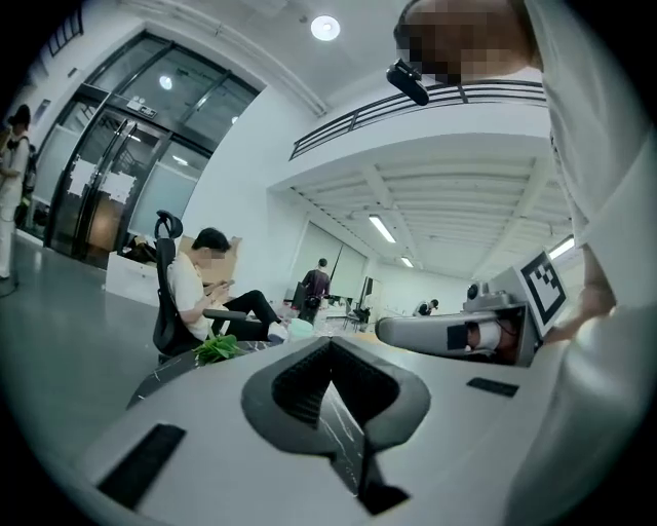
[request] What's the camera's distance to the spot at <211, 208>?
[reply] Approx. 2.17 m.
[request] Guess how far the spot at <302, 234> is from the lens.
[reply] Approx. 3.65 m.
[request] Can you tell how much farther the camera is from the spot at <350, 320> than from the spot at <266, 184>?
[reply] Approx. 2.42 m.
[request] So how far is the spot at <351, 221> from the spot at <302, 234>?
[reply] Approx. 1.39 m.
